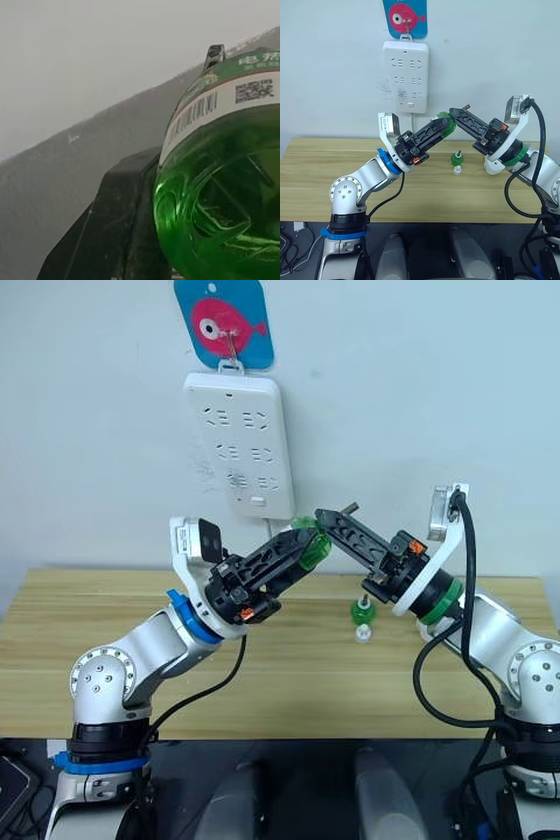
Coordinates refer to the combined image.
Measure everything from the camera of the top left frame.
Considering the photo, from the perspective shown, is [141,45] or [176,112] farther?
[141,45]

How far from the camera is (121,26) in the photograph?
0.448 m

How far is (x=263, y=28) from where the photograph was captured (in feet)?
2.066

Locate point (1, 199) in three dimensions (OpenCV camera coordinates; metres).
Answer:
(-0.173, 0.077, 0.670)

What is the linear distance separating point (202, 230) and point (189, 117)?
1.8cm

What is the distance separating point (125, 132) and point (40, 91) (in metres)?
0.181

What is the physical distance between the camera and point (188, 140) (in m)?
0.075

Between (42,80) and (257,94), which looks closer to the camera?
(257,94)

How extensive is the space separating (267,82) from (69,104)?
0.525 metres

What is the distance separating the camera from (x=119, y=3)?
0.410 m

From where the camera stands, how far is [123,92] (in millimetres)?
635

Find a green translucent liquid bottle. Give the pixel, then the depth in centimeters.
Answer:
[275, 186], 7.3 centimeters

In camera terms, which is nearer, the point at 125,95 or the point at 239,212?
the point at 239,212

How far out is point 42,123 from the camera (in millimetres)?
607

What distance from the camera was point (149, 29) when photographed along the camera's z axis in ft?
1.586

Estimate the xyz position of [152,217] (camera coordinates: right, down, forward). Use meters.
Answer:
(0.002, 0.012, 0.080)

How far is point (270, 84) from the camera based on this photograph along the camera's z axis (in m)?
0.075

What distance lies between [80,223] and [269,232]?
0.098 ft
